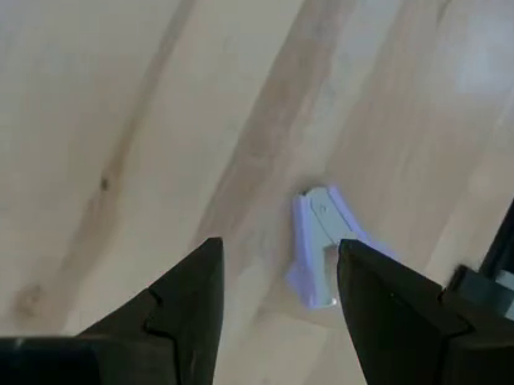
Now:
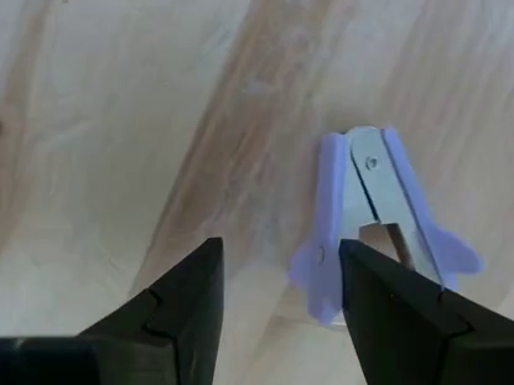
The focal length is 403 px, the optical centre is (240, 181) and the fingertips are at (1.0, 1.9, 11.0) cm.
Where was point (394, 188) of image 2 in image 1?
[340, 222]
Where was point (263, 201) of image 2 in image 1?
[254, 231]
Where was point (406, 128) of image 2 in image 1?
[343, 185]
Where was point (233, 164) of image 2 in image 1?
[238, 207]
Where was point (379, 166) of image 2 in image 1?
[328, 209]
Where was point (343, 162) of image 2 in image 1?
[304, 207]
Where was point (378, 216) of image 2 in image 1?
[332, 239]
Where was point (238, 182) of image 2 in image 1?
[240, 219]
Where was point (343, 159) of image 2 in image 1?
[304, 205]
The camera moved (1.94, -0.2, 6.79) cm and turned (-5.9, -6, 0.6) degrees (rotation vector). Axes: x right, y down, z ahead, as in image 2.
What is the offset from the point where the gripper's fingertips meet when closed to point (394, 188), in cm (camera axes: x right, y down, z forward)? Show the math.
In image 1: (340, 222)
Lens distortion: small
With the camera's turn undone = (340, 222) rotated by (5.9, 6, -0.6) degrees = (386, 180)
Disparity in x = 386 - 394 = -8 px, too small to triangulate
Depth ~ 11.1 cm
Right of the camera = (x - centre x) * depth / focal length = (394 - 240) * 11.1 / 403 = 4.2 cm
Down from the camera = (y - centre y) * depth / focal length = (188 - 181) * 11.1 / 403 = 0.2 cm
From the fingertips = (right, down, depth) - fingertips = (4.2, 0.2, 11.1) - (1.0, 1.9, 11.0) = (3.2, -1.7, 0.1) cm
Between the fingers? maybe
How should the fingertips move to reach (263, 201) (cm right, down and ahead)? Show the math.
In image 1: (254, 231)
Lens distortion: small
With the camera's turn undone = (254, 231) rotated by (5.9, 6, -0.6) degrees = (297, 189)
Disparity in x = 297 - 263 = 34 px
Pixels from centre = 297 - 240 = 57 px
Depth = (focal length * move right - pixels from centre * move ahead) / disparity = (403 * 1.94 - 57 * 6.79) / 34 = (781.82 - 387.03) / 34 = 394.79 / 34 = 11.6 cm
Right of the camera = (x - centre x) * depth / focal length = (263 - 240) * 11.6 / 403 = 0.7 cm
Down from the camera = (y - centre y) * depth / focal length = (201 - 181) * 11.6 / 403 = 0.6 cm
From the fingertips = (right, down, depth) - fingertips = (0.7, 0.6, 11.6) - (1.0, 1.9, 11.0) = (-0.3, -1.3, 0.6) cm
Between the fingers? maybe
